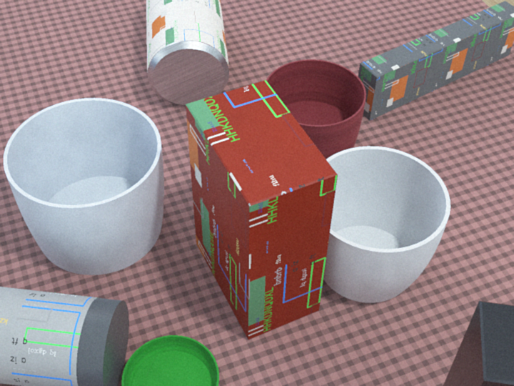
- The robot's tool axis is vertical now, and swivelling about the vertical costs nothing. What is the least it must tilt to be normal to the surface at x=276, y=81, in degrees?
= 89
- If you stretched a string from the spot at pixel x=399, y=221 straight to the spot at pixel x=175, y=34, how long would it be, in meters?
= 0.227
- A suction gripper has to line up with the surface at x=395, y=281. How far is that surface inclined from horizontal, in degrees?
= 82
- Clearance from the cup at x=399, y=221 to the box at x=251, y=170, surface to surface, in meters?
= 0.004
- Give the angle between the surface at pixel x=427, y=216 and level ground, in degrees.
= 83
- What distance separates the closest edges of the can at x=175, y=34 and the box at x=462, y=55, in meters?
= 0.104
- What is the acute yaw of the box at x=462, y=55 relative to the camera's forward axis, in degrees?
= 56
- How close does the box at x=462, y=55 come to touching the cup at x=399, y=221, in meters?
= 0.102
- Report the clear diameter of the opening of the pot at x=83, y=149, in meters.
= 0.096
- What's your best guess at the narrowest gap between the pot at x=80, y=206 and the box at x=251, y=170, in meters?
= 0.022
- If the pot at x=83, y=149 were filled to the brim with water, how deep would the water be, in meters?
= 0.071
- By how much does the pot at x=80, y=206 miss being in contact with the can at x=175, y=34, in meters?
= 0.078
